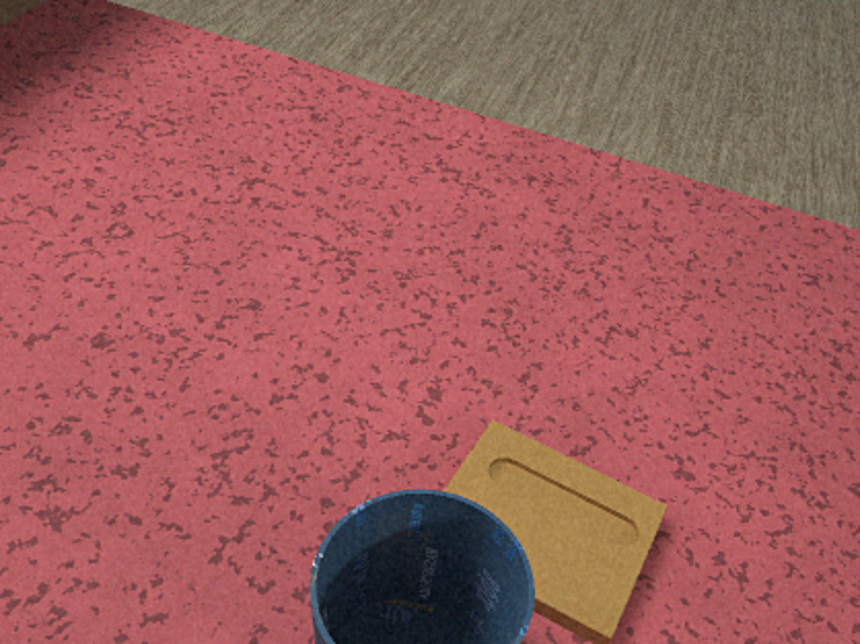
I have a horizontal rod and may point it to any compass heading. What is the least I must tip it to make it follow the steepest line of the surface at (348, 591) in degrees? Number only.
87
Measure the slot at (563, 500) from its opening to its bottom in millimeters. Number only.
4
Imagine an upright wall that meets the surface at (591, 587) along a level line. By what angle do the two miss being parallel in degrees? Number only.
90
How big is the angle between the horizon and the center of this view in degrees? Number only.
44
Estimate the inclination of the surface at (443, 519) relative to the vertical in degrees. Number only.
3
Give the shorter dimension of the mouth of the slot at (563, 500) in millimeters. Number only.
19
